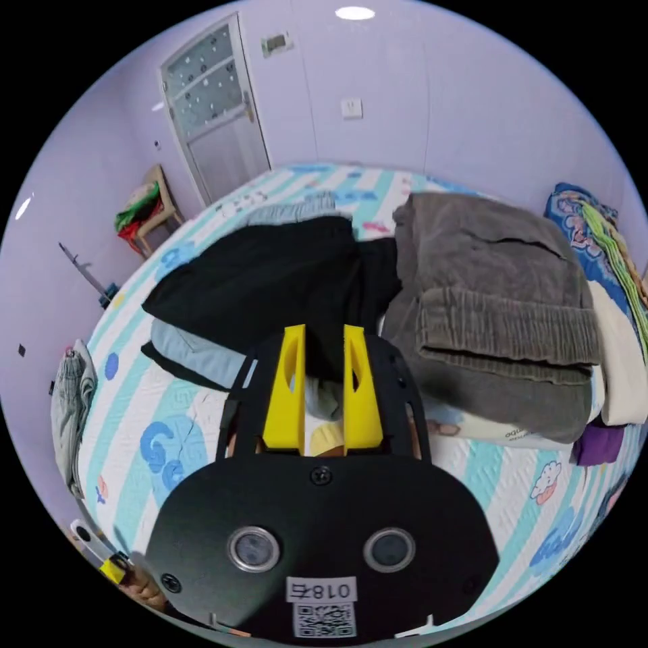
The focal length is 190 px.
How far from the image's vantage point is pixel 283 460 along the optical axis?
0.159 feet

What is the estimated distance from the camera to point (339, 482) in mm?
43

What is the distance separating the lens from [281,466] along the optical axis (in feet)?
0.153

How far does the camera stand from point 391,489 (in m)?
0.040

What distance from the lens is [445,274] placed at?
142 millimetres

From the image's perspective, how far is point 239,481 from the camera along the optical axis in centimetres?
4.1

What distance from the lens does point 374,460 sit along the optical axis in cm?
4.8

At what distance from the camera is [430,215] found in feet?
0.627

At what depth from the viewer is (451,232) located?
0.539ft
